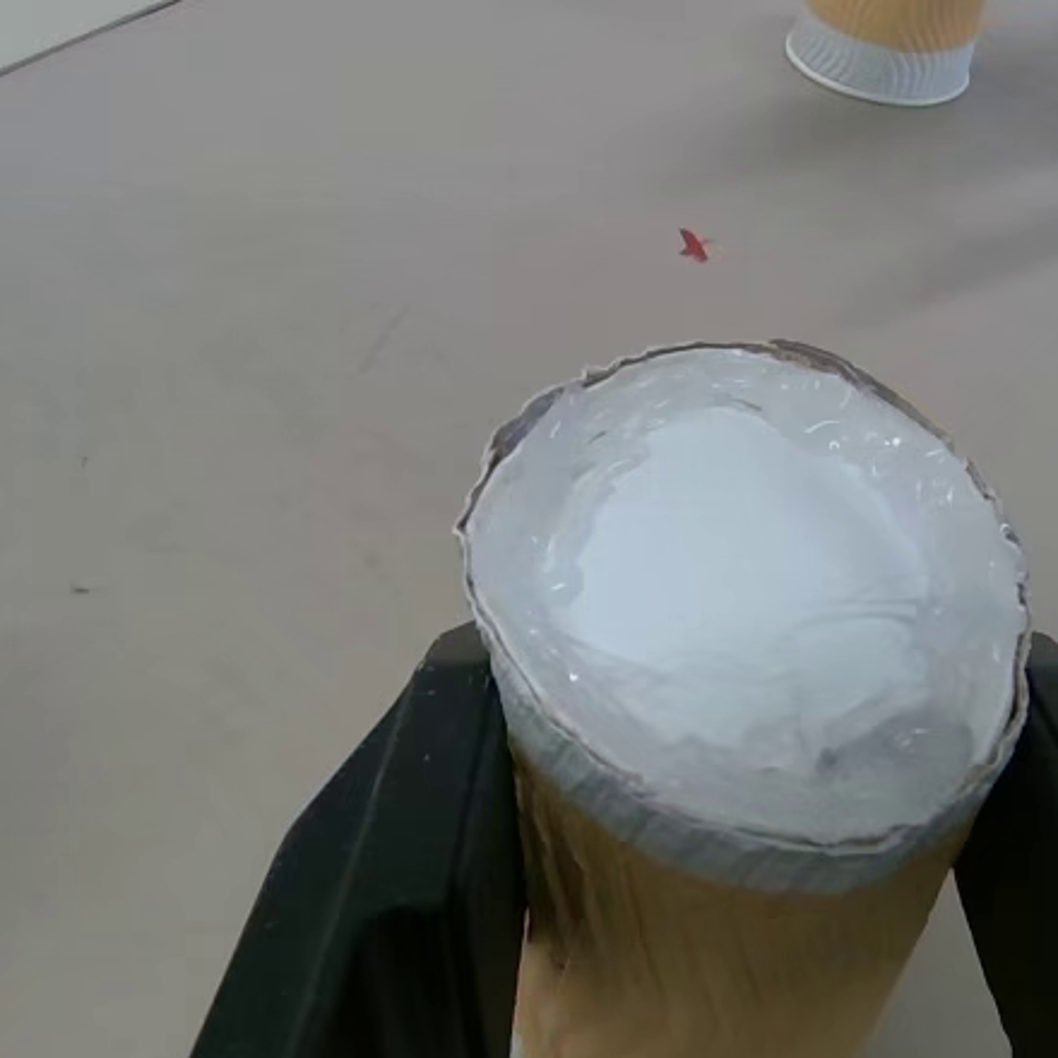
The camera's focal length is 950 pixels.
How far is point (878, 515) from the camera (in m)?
0.078
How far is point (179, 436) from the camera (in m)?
0.196
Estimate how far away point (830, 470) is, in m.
0.082
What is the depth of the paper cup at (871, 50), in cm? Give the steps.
Physical size ≈ 6.5 cm
Opposite edges: (787, 50), (972, 50)
Size in pixels = 972 − 787 = 185 px
Depth = focal length × physical size / size in pixels = 950 × 6.5 / 185 = 33.4 cm
